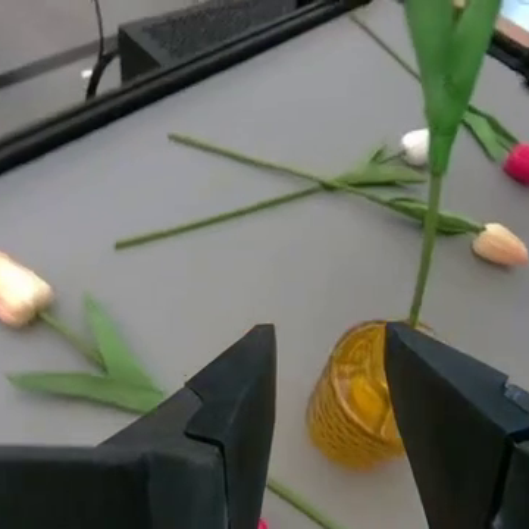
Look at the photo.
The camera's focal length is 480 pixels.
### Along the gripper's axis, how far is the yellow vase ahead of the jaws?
113mm

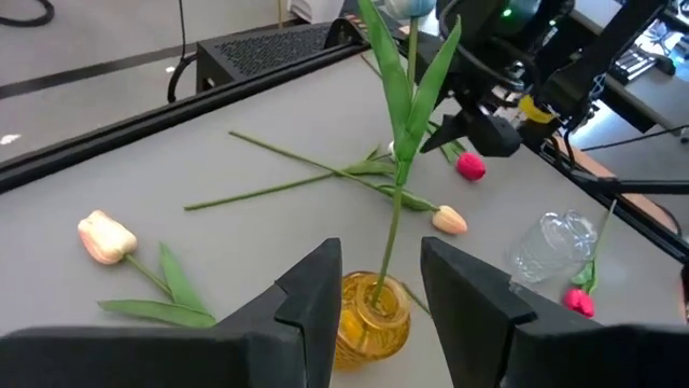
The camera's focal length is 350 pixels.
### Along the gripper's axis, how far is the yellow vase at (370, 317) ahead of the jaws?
120mm

